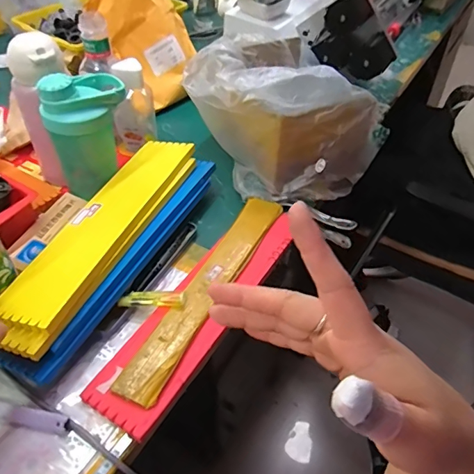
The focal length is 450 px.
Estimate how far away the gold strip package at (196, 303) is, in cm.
53.5
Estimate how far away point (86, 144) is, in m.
0.565
